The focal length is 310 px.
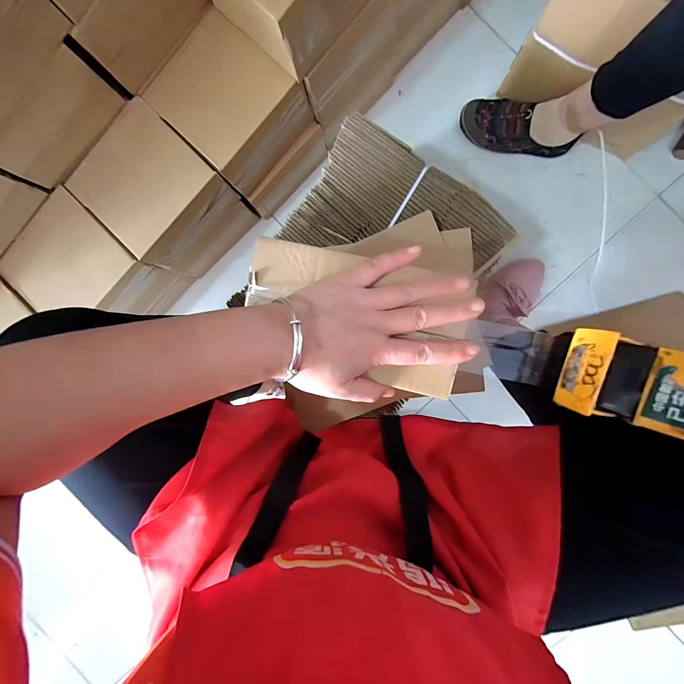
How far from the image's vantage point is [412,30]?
58.9 centimetres

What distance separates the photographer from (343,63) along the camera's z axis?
1.695ft

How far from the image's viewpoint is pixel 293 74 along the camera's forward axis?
1.547ft

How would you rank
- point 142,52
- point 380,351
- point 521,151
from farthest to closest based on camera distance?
point 521,151 > point 142,52 > point 380,351

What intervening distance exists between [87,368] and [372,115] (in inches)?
29.30

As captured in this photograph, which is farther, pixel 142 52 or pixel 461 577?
pixel 142 52

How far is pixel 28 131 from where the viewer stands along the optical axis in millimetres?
452

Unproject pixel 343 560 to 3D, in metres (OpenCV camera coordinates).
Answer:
(0.001, 0.156, 0.222)

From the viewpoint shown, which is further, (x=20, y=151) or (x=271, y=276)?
(x=20, y=151)

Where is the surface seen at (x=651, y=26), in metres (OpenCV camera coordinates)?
(0.388, -0.396, 0.389)

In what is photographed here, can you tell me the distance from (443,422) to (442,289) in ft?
0.917

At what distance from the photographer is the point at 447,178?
449mm

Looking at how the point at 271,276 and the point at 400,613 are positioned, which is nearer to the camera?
the point at 400,613

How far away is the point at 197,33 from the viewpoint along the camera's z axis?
1.618ft

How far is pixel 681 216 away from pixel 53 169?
3.843 feet

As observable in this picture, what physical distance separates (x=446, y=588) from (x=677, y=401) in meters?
0.208

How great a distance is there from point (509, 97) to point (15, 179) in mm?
881

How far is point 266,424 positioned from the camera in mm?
376

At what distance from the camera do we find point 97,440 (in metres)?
0.186

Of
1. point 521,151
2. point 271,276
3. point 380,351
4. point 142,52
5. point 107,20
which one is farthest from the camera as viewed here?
point 521,151

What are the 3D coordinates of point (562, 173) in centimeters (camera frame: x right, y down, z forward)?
(46.4, -35.4, 65.3)

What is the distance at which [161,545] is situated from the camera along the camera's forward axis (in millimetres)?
313

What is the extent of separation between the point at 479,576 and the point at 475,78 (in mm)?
852
